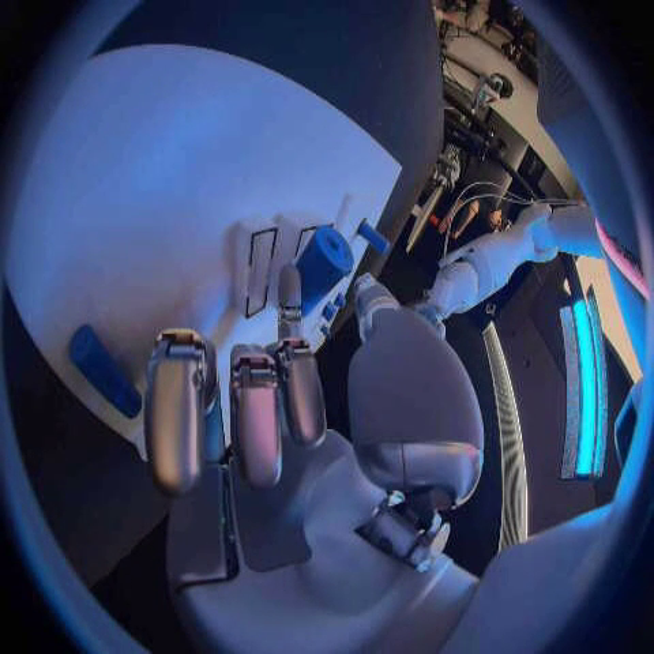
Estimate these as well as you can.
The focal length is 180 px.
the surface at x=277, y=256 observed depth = 11.4 cm
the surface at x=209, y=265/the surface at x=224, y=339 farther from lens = the surface at x=224, y=339
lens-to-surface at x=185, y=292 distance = 8.4 cm
